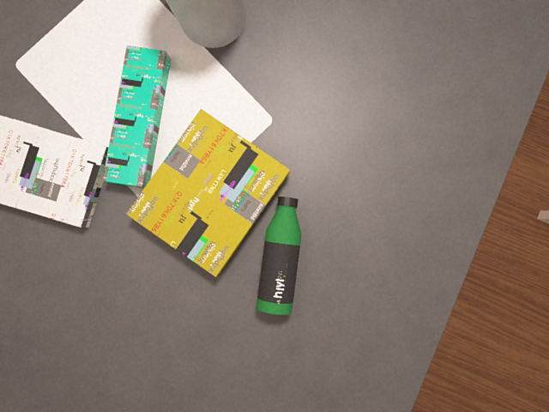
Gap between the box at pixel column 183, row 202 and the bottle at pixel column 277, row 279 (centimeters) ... 0.7
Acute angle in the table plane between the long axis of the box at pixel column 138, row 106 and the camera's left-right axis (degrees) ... 81
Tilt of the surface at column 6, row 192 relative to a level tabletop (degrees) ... 0
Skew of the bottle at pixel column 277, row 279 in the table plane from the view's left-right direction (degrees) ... 83
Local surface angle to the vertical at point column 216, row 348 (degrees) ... 90
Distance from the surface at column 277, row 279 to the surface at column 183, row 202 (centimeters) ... 17.3
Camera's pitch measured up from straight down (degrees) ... 3
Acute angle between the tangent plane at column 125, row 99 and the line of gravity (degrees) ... 90
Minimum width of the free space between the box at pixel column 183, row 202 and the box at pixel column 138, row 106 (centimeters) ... 0.5
